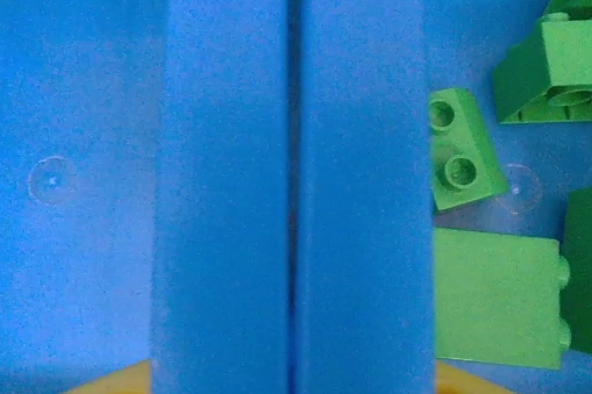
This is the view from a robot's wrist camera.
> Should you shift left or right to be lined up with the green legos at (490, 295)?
From what I can see, right.
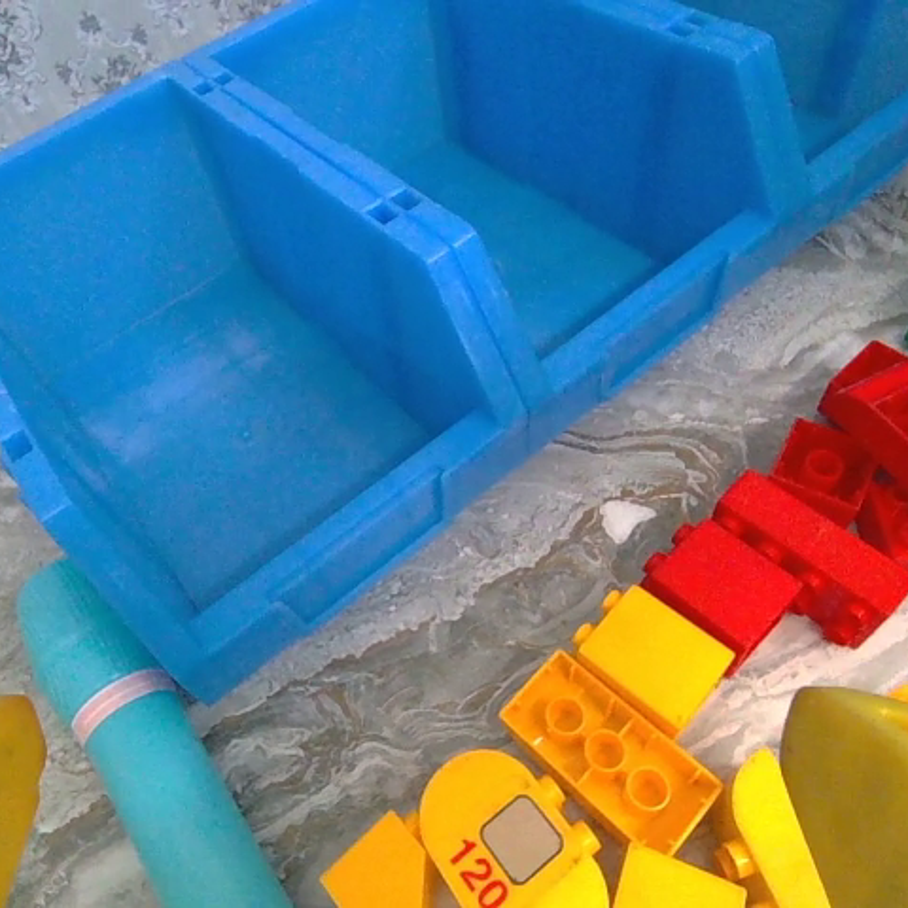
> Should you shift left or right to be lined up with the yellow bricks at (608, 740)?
From what I can see, right.
